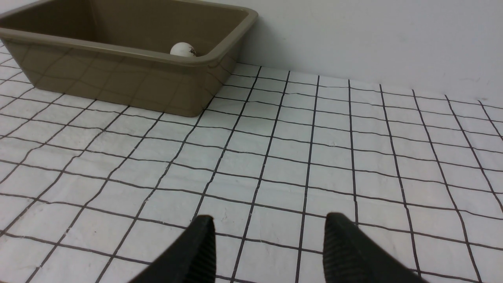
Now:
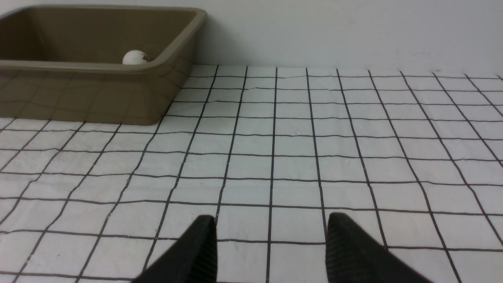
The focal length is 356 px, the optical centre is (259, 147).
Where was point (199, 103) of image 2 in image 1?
[239, 102]
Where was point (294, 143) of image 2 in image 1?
[332, 154]
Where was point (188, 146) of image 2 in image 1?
[226, 143]
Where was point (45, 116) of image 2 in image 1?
[91, 95]
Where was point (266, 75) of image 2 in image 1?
[307, 82]
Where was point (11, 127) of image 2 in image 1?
[59, 102]
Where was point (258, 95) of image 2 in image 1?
[298, 101]
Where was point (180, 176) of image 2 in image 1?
[217, 171]
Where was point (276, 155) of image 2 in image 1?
[312, 162]
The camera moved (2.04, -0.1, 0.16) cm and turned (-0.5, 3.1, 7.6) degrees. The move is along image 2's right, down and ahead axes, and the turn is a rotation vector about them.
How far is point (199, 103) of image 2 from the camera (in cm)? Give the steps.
Match in image 1: (239, 102)
Lens distortion: small
With the camera's turn undone = (239, 102) rotated by (0.5, -3.1, -7.6) degrees = (214, 103)
Parallax in x = 214 - 199 = 15 px
Pixels from centre = 214 - 259 = -45 px
Depth = (focal length * move right - pixels from centre * move ahead) / parallax = (356 * 2.04 - (-45) * 0.16) / 15 = (726.24 - (-7.2)) / 15 = 733.44 / 15 = 48.9 cm
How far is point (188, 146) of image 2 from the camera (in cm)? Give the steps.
Match in image 1: (226, 143)
Lens distortion: small
With the camera's turn undone = (226, 143) rotated by (0.5, -3.1, -7.6) degrees = (206, 146)
Parallax in x = 206 - 188 = 18 px
Pixels from centre = 206 - 259 = -53 px
Depth = (focal length * move right - pixels from centre * move ahead) / parallax = (356 * 2.04 - (-53) * 0.16) / 18 = (726.24 - (-8.48)) / 18 = 734.72 / 18 = 40.8 cm
